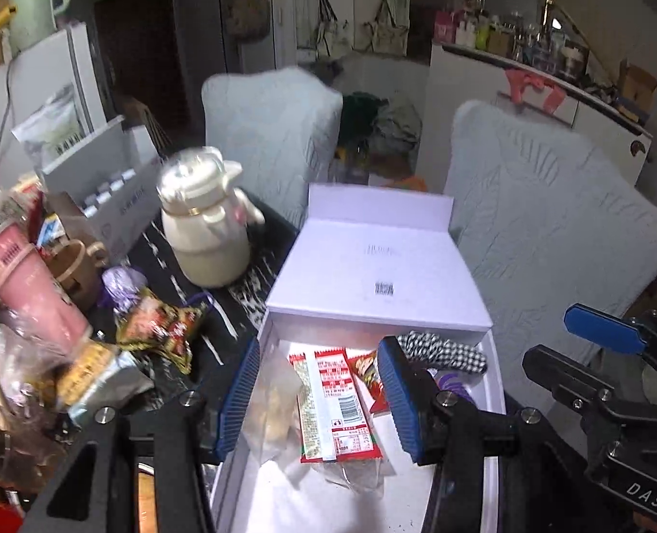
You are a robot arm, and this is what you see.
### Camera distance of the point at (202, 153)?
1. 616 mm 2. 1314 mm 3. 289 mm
3.

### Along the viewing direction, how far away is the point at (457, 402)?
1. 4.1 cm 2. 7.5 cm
2.

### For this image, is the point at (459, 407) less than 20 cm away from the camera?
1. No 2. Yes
2.

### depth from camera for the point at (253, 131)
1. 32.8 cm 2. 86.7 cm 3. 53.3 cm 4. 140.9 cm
3.

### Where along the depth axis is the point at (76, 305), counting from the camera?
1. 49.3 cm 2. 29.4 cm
2.

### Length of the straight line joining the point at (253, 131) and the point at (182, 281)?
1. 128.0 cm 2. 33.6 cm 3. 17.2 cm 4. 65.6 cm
2.

